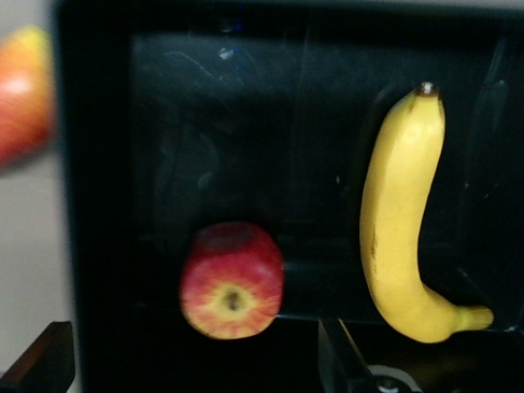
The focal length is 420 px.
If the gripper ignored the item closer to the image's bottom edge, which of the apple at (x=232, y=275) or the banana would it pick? the banana
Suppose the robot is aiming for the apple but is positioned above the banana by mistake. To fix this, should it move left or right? left
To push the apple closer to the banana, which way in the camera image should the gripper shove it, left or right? right
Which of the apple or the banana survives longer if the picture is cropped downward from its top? the apple
